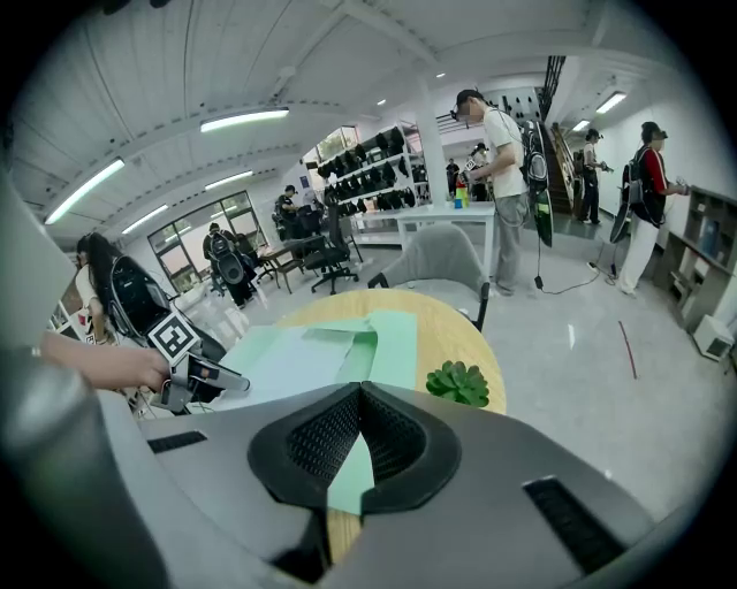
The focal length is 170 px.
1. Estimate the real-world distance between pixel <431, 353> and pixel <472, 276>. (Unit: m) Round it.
~0.52m
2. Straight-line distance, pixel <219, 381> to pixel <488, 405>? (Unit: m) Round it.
~0.43m
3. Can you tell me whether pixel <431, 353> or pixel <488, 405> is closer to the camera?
pixel <488, 405>
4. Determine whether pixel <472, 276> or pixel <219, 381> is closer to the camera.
pixel <219, 381>
